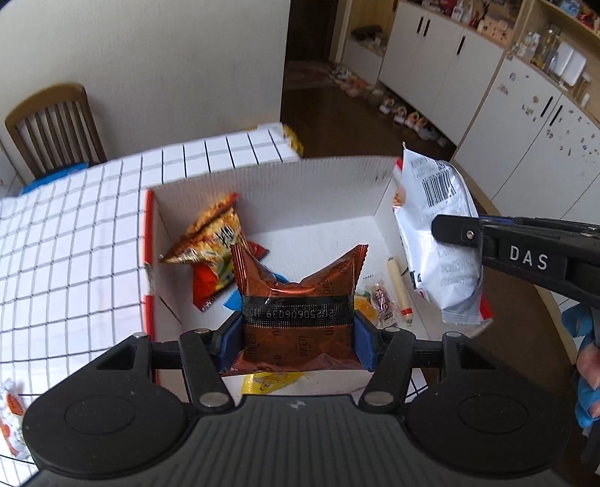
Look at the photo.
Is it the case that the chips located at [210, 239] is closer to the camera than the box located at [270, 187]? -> yes
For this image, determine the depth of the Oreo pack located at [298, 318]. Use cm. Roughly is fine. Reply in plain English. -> Relative to the camera, the Oreo pack located at [298, 318] sits at a depth of 11 cm.
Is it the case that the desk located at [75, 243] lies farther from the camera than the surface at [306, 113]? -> no
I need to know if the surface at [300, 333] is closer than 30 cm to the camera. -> yes
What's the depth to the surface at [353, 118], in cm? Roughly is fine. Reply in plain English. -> The camera sees the surface at [353, 118] at a depth of 177 cm.
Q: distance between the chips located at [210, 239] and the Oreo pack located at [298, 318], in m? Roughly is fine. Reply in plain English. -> Measured in 3D, the distance from the chips located at [210, 239] to the Oreo pack located at [298, 318] is 0.14 m.
